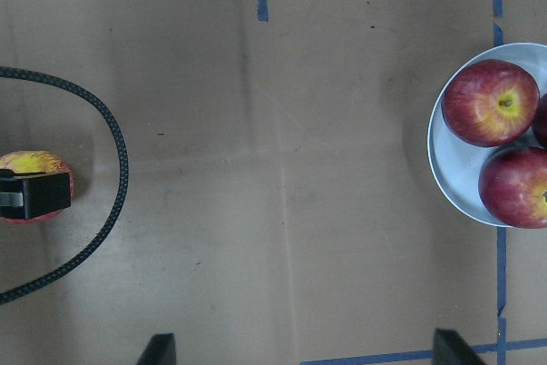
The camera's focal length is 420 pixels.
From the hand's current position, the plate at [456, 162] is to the right.
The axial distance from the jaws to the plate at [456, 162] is 281 millimetres.
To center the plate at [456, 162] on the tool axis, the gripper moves 180 millimetres to the right and 61 millimetres up.
